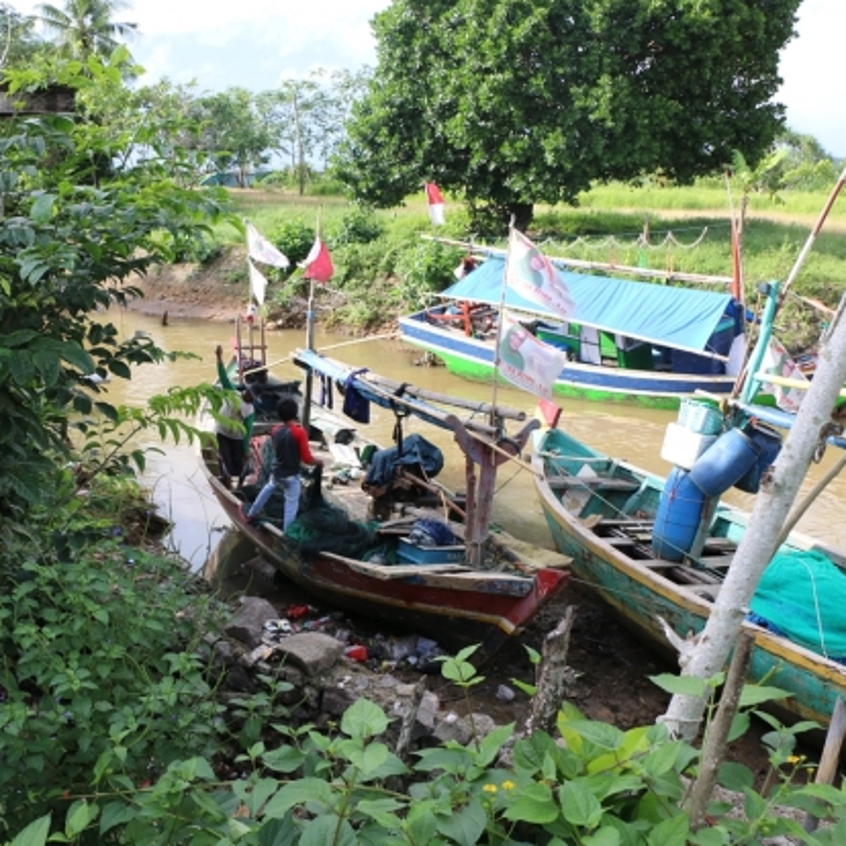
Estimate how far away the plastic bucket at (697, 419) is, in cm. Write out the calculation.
Opposite edges: (678, 411), (724, 421)
True span ≈ 34.7 cm
Apparent span = √((724 - 678)² + (421 - 411)²) = 47 px
Focal length ≈ 910 px
Depth = focal length · true span / apparent span = 910 · 34.7 / 47 = 671.9 cm
